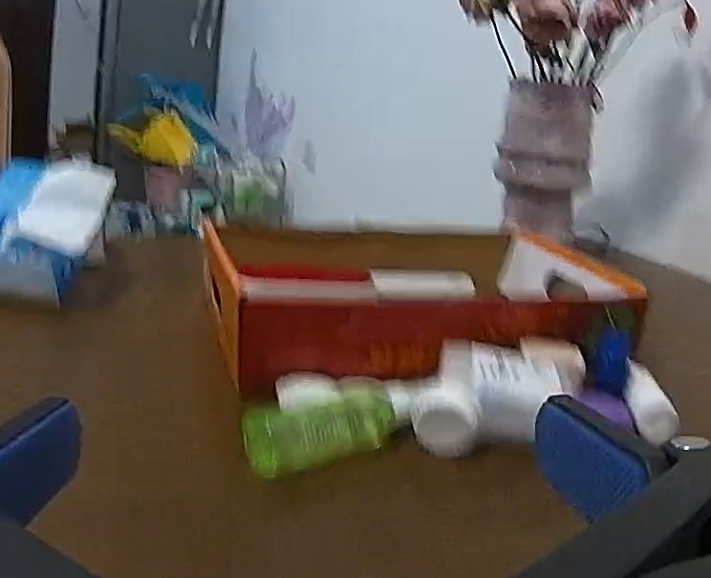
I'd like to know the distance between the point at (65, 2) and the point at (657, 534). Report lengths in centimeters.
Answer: About 510.2 cm.
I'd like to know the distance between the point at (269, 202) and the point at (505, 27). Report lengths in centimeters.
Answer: About 121.7 cm.
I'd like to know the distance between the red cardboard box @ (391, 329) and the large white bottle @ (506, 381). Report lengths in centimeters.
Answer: About 8.5 cm.
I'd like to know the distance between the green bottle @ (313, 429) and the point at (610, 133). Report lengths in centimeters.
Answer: About 89.1 cm.
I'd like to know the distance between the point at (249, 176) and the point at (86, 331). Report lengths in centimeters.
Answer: About 183.5 cm.
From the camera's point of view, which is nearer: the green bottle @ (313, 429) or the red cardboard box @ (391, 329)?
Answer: The green bottle.
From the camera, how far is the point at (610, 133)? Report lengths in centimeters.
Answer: About 108.9 cm.
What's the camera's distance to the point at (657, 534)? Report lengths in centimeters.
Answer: About 7.6 cm.
